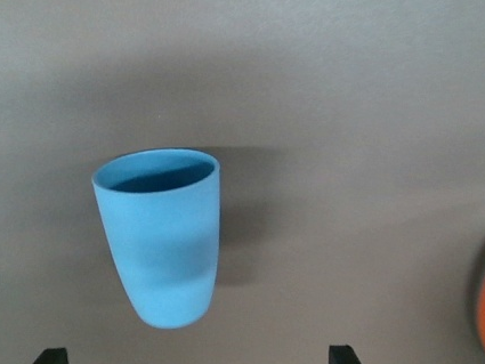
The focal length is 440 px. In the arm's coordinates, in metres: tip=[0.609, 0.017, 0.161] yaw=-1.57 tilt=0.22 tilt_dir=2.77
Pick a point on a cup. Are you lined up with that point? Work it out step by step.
Cup: at (162, 240)
Going straight down, the gripper lands at: (229, 204)
Gap right in the image ≈ -0.034 m
Gap up in the image ≈ 0.004 m
Image right, in the arm's axes = (cos(yaw), sin(yaw)) = (cos(-1.57), sin(-1.57)) = (0.001, -1.000)
Image up, in the arm's axes = (-sin(yaw), cos(yaw)) = (1.000, 0.001)
Move = gap right × image right + gap up × image up = -0.034 × (0.001, -1.000) + 0.004 × (1.000, 0.001) = (0.004, 0.034) m
Target = tip + move = (0.609, 0.017) + (0.004, 0.034) = (0.613, 0.051) m
Distance to move = √(0.004² + 0.034²) = 0.034 m
Lined up (within 0.02 m)? 0.034 ≥ 0.02, so no
